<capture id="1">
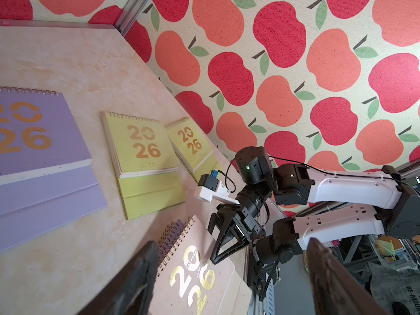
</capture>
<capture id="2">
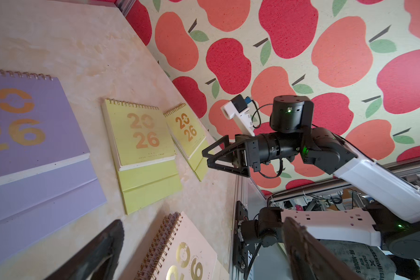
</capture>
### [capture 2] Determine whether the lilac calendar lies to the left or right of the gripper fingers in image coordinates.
left

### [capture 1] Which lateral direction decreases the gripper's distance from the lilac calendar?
left

